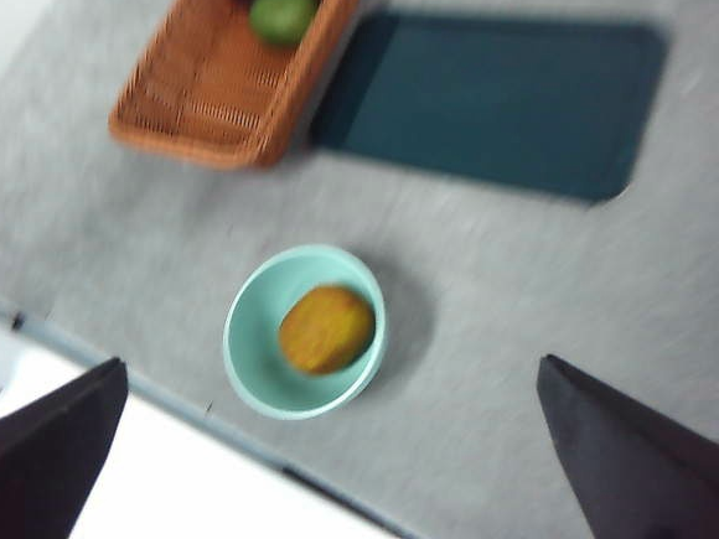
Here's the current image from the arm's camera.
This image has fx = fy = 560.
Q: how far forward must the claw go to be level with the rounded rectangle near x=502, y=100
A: Roughly 35.5 centimeters.
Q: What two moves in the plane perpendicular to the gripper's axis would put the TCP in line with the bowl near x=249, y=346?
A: It's 6.1 centimeters to the left and 15.1 centimeters down in the gripper's frame.
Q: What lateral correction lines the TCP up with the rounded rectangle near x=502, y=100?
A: Probably 13.6 centimeters to the right.
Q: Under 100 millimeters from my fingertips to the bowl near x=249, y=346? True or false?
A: false
